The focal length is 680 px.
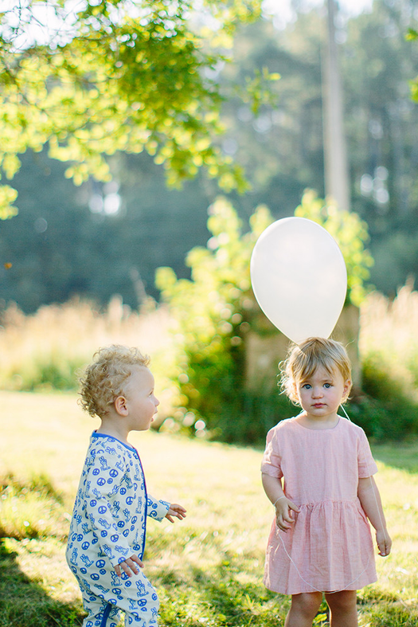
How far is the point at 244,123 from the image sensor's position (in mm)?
31937

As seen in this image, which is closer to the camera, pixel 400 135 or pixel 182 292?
pixel 182 292

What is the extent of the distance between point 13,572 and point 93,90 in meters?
3.47

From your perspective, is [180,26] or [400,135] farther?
[400,135]

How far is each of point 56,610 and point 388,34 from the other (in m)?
27.7

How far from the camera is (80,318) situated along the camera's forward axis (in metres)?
11.6

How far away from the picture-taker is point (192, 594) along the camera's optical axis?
10.1 ft

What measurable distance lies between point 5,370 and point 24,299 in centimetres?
1874

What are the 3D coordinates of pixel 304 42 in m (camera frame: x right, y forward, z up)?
(4.23, 28.93, 11.94)

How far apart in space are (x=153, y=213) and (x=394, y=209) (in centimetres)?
1058

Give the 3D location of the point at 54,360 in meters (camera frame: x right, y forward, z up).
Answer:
(-2.39, 10.51, -0.72)

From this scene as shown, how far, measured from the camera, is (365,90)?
26.8 m

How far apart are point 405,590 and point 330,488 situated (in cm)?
103

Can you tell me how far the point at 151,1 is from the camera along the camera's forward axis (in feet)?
12.0

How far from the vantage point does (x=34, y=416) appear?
7798mm

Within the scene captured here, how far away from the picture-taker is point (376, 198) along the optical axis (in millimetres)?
26742

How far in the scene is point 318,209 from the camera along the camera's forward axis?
23.8ft

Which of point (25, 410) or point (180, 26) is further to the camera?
point (25, 410)

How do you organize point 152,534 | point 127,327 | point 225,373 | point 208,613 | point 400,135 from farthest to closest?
1. point 400,135
2. point 127,327
3. point 225,373
4. point 152,534
5. point 208,613

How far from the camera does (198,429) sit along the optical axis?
6777mm

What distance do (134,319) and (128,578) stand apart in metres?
8.51

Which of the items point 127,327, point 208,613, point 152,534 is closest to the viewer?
point 208,613

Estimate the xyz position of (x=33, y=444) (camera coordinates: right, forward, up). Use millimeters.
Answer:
(-1532, 6004, -1138)
